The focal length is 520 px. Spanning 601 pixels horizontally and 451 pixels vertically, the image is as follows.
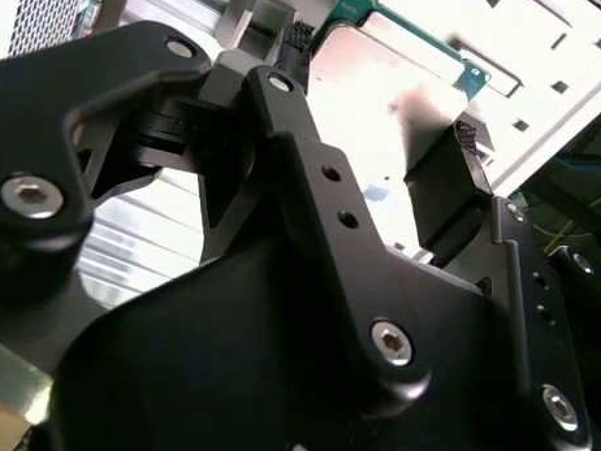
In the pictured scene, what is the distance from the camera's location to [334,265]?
75 millimetres

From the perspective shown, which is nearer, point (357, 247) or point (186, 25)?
point (357, 247)

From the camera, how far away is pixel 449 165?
0.150 meters

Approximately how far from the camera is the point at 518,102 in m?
0.379

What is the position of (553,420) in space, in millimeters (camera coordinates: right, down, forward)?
(36, 28, 72)

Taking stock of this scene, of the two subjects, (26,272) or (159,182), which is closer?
(26,272)

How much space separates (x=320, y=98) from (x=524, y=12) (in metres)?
0.245

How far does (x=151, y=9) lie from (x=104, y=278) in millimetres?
297

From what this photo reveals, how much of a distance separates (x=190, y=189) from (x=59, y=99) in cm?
35.7

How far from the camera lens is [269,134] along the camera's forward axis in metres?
0.098

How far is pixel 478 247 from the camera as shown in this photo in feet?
0.395

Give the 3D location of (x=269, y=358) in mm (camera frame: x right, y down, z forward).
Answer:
(-4, 17, 69)

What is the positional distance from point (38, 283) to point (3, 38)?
17.7 cm

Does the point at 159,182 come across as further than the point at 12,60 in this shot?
Yes

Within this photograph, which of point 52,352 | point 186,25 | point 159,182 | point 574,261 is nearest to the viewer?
point 52,352

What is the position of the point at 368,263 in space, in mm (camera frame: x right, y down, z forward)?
(10, 6, 79)

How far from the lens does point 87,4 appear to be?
304 mm

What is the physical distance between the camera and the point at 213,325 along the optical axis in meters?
0.068

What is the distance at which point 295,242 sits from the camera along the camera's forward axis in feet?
0.274

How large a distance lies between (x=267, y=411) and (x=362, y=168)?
10.8 cm

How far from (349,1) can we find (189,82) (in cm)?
5.4

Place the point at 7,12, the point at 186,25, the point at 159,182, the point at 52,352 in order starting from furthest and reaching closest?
the point at 159,182
the point at 186,25
the point at 7,12
the point at 52,352

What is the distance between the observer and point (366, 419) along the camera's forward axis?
0.067 metres
